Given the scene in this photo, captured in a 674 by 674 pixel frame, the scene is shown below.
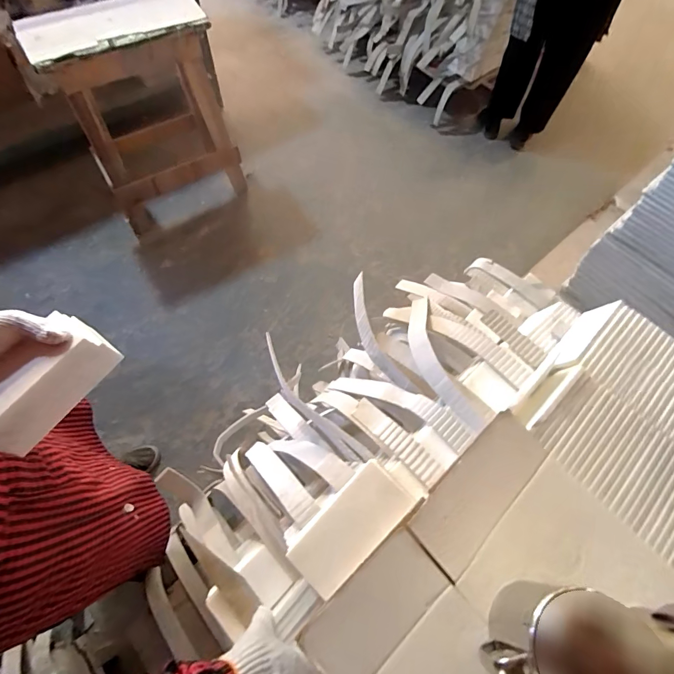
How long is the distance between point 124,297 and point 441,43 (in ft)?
5.465

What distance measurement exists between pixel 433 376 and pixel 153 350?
1.067 metres

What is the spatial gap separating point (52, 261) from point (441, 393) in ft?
5.167

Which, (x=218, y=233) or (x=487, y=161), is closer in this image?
(x=218, y=233)

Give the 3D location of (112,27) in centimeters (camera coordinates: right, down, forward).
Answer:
(-66.6, -91.8, 114.4)

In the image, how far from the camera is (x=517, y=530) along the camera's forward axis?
0.469 metres

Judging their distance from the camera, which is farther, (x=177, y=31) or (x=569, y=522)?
(x=177, y=31)

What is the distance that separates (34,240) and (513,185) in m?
2.083

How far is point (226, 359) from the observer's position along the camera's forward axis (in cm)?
133.9

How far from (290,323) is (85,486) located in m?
0.961

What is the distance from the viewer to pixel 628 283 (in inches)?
42.40

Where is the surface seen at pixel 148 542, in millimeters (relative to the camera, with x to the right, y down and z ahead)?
(-333, 362, 681)

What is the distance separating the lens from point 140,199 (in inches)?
59.42

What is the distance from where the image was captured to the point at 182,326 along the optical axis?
138.2 cm

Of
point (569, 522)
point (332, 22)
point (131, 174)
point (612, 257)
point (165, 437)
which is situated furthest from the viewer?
point (332, 22)

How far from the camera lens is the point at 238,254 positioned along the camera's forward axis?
5.076ft

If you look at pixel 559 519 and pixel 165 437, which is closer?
pixel 559 519

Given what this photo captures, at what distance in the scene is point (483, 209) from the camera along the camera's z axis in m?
1.827

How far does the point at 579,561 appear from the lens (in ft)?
1.506

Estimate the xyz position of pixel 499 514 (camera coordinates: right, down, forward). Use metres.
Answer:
(0.196, 0.215, 0.468)

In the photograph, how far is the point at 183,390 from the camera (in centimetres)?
127.5

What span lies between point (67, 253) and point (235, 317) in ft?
2.400

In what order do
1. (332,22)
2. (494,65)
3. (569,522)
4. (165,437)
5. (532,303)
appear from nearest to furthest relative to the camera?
1. (569,522)
2. (532,303)
3. (165,437)
4. (494,65)
5. (332,22)
